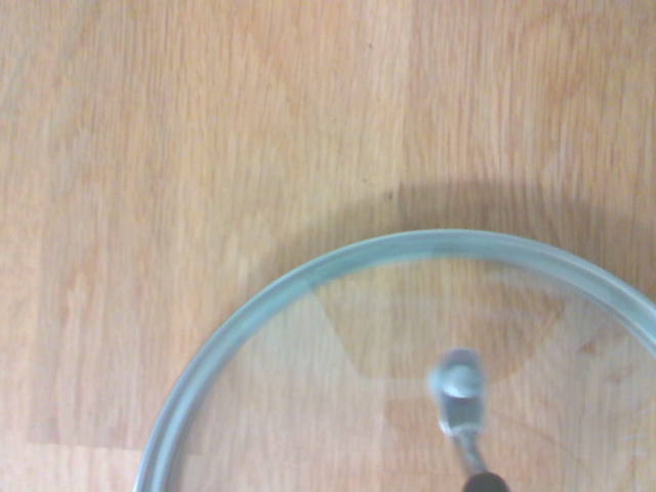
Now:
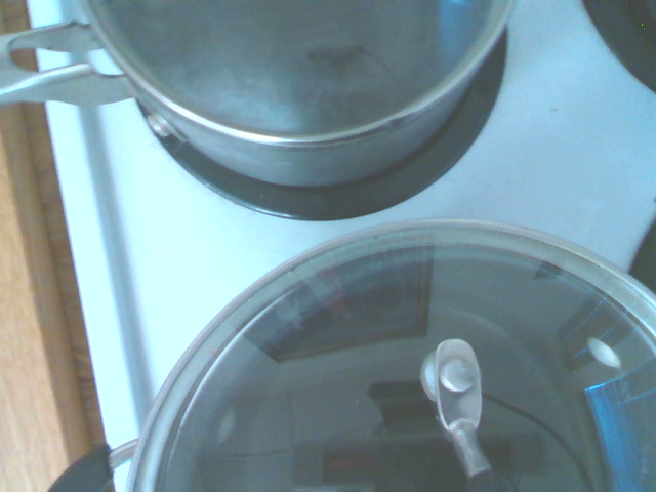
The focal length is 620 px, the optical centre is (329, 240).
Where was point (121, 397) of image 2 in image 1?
out of view
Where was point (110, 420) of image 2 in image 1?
out of view
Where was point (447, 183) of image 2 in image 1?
out of view
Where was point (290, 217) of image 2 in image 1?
out of view
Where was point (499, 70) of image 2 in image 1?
out of view
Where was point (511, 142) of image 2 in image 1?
out of view
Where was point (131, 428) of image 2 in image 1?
out of view
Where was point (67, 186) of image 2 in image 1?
out of view
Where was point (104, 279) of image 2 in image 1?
out of view
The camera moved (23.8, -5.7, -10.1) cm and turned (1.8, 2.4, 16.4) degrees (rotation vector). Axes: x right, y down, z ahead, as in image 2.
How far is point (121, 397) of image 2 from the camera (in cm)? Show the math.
Same point in image 1: out of view, so can't triangulate
Depth ≈ 29.8 cm
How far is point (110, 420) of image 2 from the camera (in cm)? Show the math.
Same point in image 1: out of view, so can't triangulate
Depth ≈ 29.7 cm
